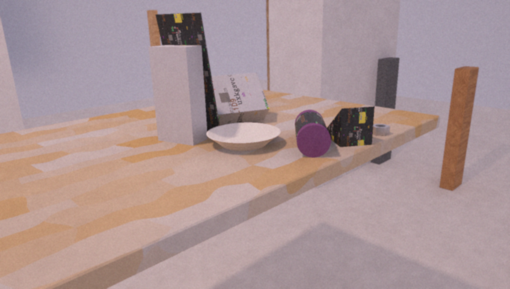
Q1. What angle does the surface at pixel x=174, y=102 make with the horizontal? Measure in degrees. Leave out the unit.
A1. 90

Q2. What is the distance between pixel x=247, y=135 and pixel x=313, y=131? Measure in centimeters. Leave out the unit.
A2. 17.7

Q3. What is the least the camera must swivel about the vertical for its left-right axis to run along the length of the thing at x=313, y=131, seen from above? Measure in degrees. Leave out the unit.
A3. 86

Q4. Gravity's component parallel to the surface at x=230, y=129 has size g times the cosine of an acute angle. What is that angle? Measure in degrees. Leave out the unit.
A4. 51

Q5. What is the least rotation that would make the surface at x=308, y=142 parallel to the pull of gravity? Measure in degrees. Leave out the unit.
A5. 0

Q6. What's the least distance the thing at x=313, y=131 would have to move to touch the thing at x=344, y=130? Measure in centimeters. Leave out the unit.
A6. 1.0

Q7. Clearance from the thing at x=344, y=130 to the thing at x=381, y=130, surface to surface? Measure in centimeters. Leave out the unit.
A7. 3.2

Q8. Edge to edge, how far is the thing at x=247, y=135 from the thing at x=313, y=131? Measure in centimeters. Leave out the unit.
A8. 2.8

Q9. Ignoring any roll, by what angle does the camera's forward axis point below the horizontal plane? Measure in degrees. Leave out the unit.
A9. 18

